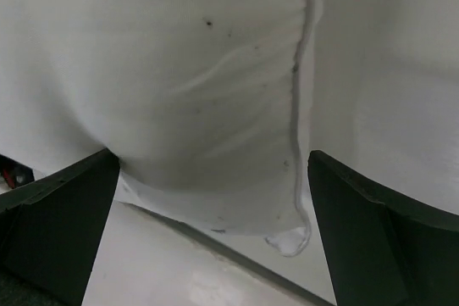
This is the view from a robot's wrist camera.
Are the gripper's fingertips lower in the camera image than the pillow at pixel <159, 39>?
yes
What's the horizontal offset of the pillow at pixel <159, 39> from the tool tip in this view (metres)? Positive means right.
-0.018
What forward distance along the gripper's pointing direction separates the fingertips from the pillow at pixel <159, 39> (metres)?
0.016
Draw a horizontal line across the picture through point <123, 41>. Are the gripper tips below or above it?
below
